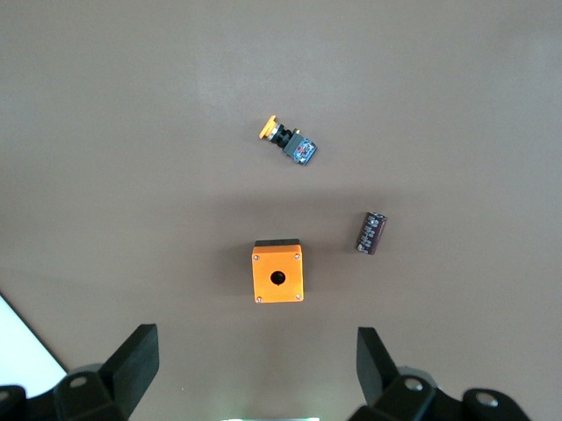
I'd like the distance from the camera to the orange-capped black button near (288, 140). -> 48.5 cm
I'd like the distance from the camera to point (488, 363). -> 60.5 cm
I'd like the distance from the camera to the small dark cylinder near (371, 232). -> 51.9 cm
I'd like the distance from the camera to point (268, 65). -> 48.5 cm
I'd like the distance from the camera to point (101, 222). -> 53.8 cm
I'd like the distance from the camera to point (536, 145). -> 51.4 cm
